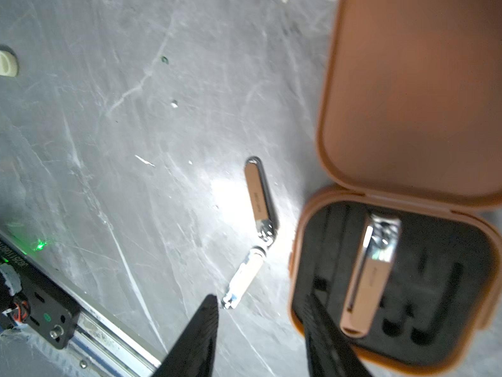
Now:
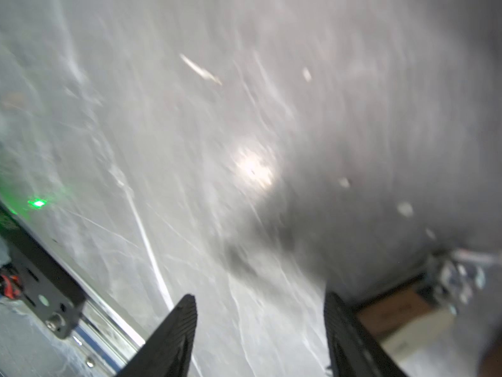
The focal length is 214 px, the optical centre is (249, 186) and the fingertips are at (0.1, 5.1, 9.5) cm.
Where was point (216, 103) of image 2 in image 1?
[153, 175]
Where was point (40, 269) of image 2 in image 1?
[46, 291]
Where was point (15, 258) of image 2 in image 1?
[25, 287]
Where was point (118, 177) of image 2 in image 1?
[103, 218]
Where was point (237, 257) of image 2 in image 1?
[176, 256]
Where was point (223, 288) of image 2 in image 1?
[171, 278]
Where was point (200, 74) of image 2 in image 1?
[144, 162]
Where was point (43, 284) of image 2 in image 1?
[48, 303]
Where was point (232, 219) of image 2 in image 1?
[169, 234]
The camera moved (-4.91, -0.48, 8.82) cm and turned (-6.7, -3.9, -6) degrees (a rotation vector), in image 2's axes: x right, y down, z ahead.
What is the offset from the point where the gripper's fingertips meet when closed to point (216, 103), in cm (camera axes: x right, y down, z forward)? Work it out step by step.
Match in image 1: (153, 175)
Lens distortion: small
With the camera's turn undone = (153, 175) rotated by (6.7, 3.9, 6) degrees = (172, 141)
Disparity in x = 172 - 216 = -44 px
Pixels from centre = 172 - 249 = -77 px
Depth = (focal length · move right - pixels from centre · move ahead) / disparity = (214 · (-4.91) - (-77) · 8.82) / (-44) = (-1050.74 - (-679.14)) / (-44) = -371.6 / (-44) = 8.4 cm
Right of the camera ≈ -1.3 cm
Down from the camera ≈ -3.0 cm
From the fingertips = (right, down, depth) - fingertips = (-1.3, -3.0, 8.4) - (0.1, 5.1, 9.5) = (-1.4, -8.1, -1.1) cm
Would the fingertips close on that exact spot? no
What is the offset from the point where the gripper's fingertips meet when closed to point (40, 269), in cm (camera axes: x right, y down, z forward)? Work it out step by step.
Match in image 1: (46, 291)
Lens distortion: small
With the camera's turn undone = (46, 291) rotated by (6.7, 3.9, 6) degrees = (72, 238)
Disparity in x = 72 - 40 = 32 px
Pixels from centre = 72 - 249 = -177 px
Depth = (focal length · move right - pixels from centre · move ahead) / disparity = (214 · (-4.91) - (-177) · 8.82) / 32 = (-1050.74 - (-1561.14)) / 32 = 510.4 / 32 = 15.9 cm
Right of the camera ≈ -15.6 cm
Down from the camera ≈ 5.8 cm
From the fingertips = (right, down, depth) - fingertips = (-15.6, 5.8, 15.9) - (0.1, 5.1, 9.5) = (-15.7, 0.7, 6.4) cm
Would the fingertips close on that exact spot? no
